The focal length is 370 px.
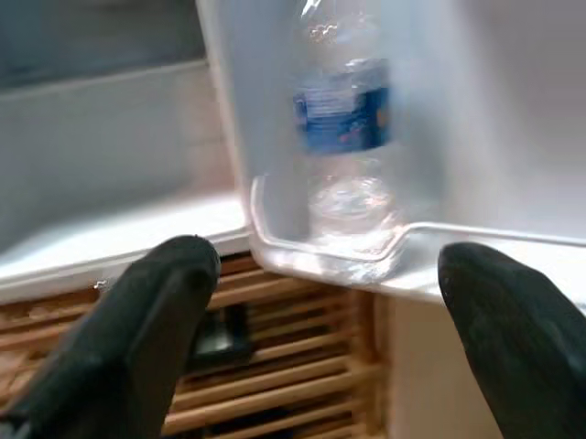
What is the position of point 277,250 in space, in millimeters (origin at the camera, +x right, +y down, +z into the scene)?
(-16, 26, 311)

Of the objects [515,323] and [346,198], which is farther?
[346,198]

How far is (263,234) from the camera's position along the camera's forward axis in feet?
1.050

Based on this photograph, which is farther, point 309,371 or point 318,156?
point 309,371

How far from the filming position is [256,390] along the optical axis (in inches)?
21.67

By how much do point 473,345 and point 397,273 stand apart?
0.617 ft

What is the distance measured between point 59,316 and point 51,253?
10.0cm

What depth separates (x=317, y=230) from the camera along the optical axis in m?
0.288

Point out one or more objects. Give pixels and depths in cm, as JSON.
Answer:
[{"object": "bottle", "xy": [352, 155], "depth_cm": 26.3}]

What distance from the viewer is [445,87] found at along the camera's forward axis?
0.785 feet

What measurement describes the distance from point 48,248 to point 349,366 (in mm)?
456

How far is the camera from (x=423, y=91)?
246 millimetres

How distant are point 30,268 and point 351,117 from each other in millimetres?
445

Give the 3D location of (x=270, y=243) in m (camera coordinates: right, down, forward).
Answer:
(-0.022, 0.021, 0.314)

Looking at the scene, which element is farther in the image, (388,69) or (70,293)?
(70,293)

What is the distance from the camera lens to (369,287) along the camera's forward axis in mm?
273

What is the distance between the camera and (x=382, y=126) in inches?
9.78

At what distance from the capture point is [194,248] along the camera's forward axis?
8.8 cm
